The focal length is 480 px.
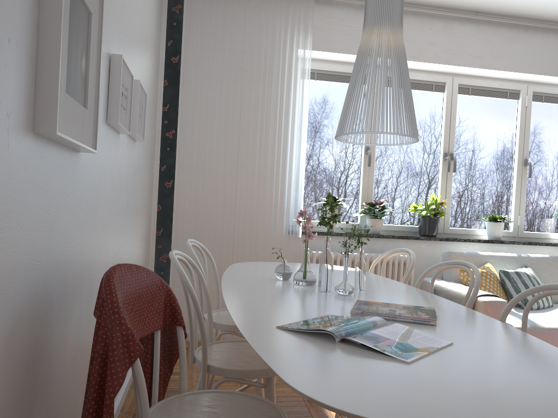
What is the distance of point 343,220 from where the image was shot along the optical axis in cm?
438

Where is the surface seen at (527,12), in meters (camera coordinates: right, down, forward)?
(2.13, -1.76, 4.14)

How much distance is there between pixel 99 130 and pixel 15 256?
0.85 m

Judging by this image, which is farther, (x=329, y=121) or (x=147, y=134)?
(x=329, y=121)

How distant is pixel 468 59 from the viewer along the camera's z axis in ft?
14.0

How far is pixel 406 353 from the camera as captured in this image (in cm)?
117

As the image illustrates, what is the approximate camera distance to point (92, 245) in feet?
5.79

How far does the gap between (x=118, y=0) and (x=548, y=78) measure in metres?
4.01

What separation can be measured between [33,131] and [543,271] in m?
4.04

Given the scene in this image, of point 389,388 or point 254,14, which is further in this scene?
point 254,14

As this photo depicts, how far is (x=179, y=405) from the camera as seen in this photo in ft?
4.69

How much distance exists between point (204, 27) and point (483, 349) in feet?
11.0

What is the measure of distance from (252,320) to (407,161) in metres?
3.37

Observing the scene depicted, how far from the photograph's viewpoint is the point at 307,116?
396 cm

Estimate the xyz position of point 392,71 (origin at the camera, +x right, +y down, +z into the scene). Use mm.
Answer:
(374, -484, 1600)

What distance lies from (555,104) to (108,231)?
4452 millimetres

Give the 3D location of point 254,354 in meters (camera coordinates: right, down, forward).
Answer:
(-0.10, 0.56, 1.97)

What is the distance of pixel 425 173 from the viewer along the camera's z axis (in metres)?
4.49

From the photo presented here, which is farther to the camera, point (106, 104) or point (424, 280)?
point (424, 280)

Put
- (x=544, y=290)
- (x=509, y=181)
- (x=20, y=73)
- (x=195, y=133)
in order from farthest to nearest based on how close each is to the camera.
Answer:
(x=509, y=181)
(x=195, y=133)
(x=544, y=290)
(x=20, y=73)

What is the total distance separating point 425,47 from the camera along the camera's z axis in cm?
419

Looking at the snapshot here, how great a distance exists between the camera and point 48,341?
130cm

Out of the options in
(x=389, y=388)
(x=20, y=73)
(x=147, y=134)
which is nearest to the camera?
(x=389, y=388)
